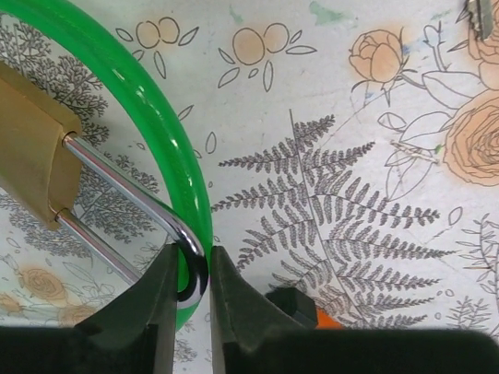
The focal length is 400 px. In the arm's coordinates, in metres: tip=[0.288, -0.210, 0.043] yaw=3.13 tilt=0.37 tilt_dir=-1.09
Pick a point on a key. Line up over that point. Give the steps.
Key: pixel (482, 5)
Going straight down, the gripper lands at: (211, 200)
Error right in the image ≈ 0.083 m
Error up in the image ≈ 0.083 m
Image right, in the arm's axes = (cos(yaw), sin(yaw)) = (cos(3.13), sin(3.13)) = (-1.000, 0.012)
Image up, in the arm's axes = (-sin(yaw), cos(yaw)) = (-0.012, -1.000)
Move = error right × image right + error up × image up = 0.083 × (-1.000, 0.012) + 0.083 × (-0.012, -1.000) = (-0.084, -0.082) m
Target = tip + move = (0.288, -0.210) + (-0.084, -0.082) = (0.204, -0.292) m
Distance to move = √((-0.084)² + (-0.082)²) = 0.117 m
Lined up before moving (within 0.02 m)? 0.117 ≥ 0.02, so no
